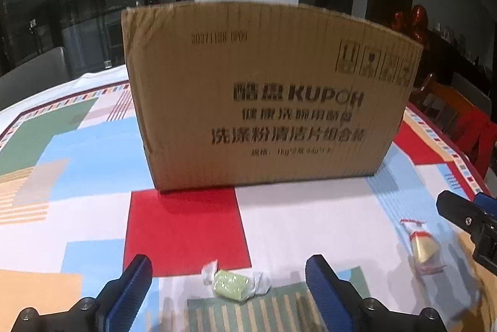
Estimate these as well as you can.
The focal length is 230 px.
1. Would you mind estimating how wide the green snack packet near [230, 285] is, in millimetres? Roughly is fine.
22 mm.
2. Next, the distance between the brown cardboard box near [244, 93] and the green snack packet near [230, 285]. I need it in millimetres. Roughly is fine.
126 mm.
